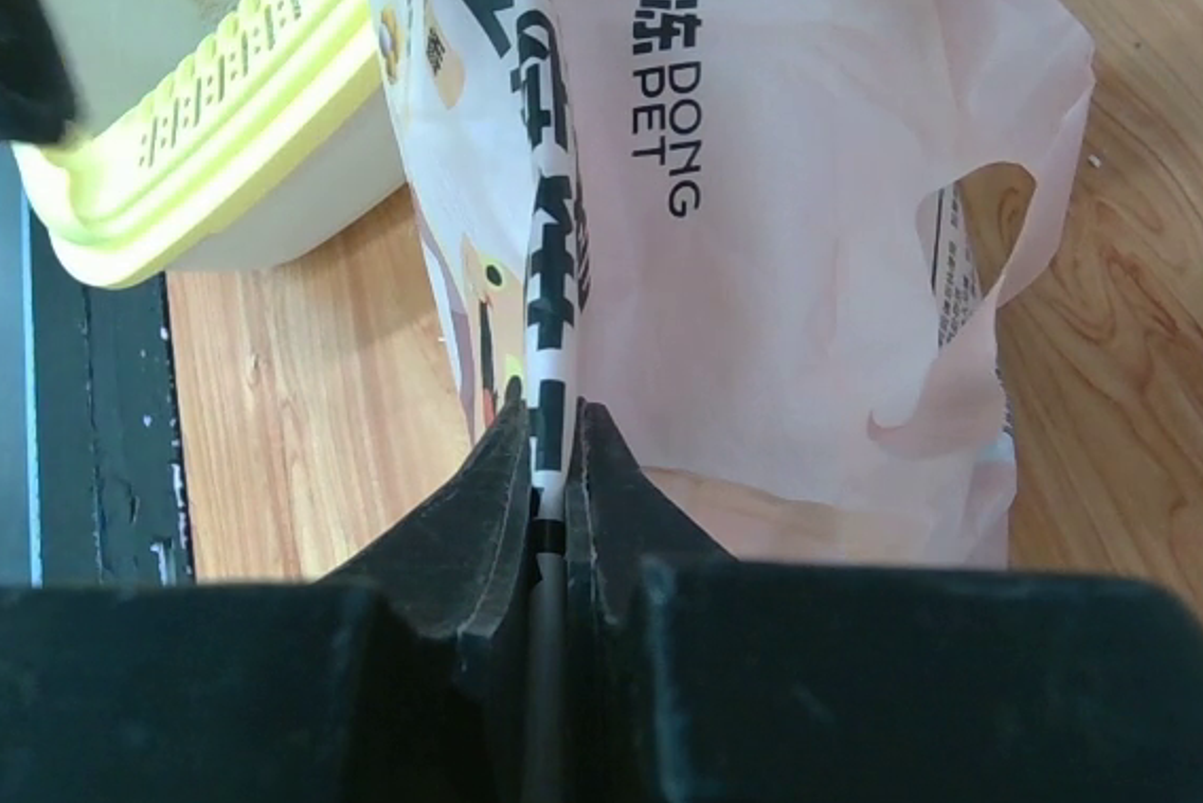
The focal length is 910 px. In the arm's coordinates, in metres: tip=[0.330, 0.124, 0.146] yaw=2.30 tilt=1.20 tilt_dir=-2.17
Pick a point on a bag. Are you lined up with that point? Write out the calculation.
Bag: at (723, 24)
Where the gripper would land, going straight down: (785, 485)
Gap right in the picture ≈ 0.030 m (measured in the arm's xy plane; from this camera angle, the point appears left of the landing spot)
Gap up in the picture ≈ 0.079 m
Picture right, in the arm's axes = (cos(yaw), sin(yaw)) = (cos(2.30), sin(2.30)) = (-0.666, 0.746)
Picture up, in the arm's axes = (-sin(yaw), cos(yaw)) = (-0.746, -0.666)
Move = gap right × picture right + gap up × picture up = 0.030 × (-0.666, 0.746) + 0.079 × (-0.746, -0.666) = (-0.079, -0.030) m
New position = tip + move = (0.330, 0.124) + (-0.079, -0.030) = (0.251, 0.094) m
Distance to move = √((-0.079)² + (-0.030)²) = 0.085 m
Lined up (within 0.02 m)? 0.085 ≥ 0.02, so no
